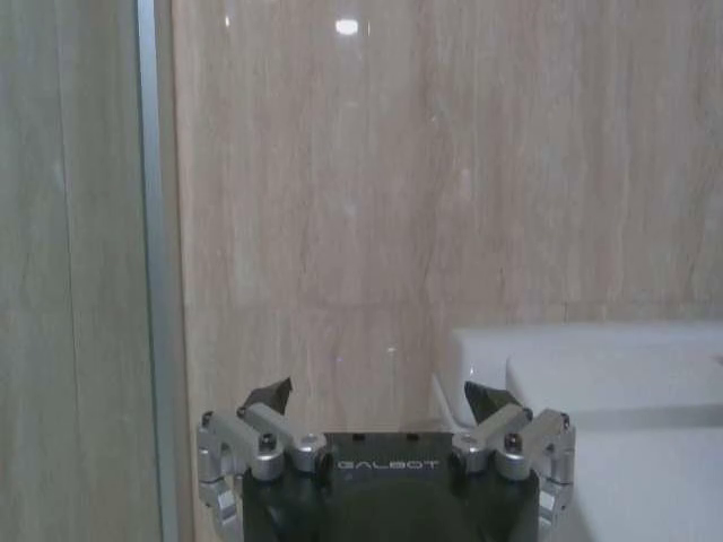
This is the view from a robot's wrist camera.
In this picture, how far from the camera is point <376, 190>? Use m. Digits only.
0.588
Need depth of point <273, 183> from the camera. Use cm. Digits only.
58.2
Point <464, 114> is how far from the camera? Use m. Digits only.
0.587
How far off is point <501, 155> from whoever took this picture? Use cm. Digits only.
59.2
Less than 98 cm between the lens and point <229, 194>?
yep
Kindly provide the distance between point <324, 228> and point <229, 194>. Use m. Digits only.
0.156
